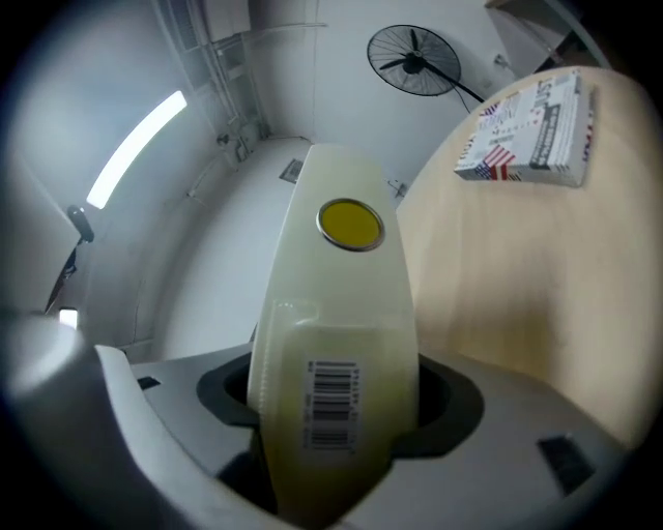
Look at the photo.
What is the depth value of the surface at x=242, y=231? 193cm
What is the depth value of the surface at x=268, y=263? 189cm
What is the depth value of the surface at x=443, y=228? 32cm
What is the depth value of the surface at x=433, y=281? 29cm
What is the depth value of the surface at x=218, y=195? 200cm
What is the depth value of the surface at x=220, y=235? 190cm
